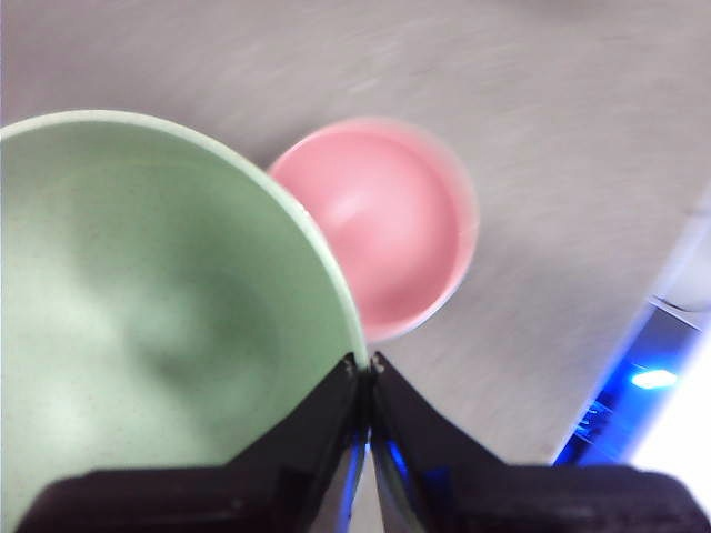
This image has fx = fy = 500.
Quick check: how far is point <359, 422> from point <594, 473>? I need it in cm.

Close to 7.0 cm.

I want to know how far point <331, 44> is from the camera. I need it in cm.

Point <331, 44> sits about 47.7 cm away.

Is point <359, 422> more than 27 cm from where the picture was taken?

nope

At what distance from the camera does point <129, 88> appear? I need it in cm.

Approximately 49.9 cm.

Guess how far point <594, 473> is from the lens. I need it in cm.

Somewhere near 5.6 cm.

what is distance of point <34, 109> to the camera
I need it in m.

0.512 m from the camera.

